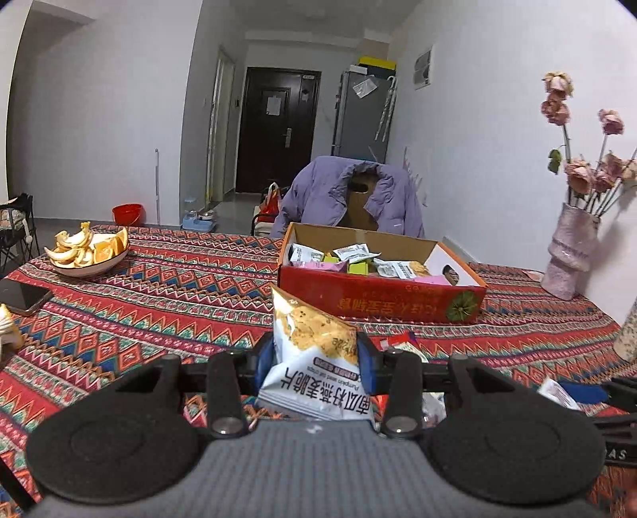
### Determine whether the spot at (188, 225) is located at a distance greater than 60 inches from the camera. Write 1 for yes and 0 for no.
1

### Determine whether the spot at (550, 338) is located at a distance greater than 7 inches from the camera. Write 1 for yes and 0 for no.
1

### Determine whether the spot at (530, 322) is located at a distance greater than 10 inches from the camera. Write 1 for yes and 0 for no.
1

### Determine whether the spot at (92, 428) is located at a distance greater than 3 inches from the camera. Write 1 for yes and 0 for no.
0

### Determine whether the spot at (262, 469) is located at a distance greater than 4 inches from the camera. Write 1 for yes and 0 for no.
0

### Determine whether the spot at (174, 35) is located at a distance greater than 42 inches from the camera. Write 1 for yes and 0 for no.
1

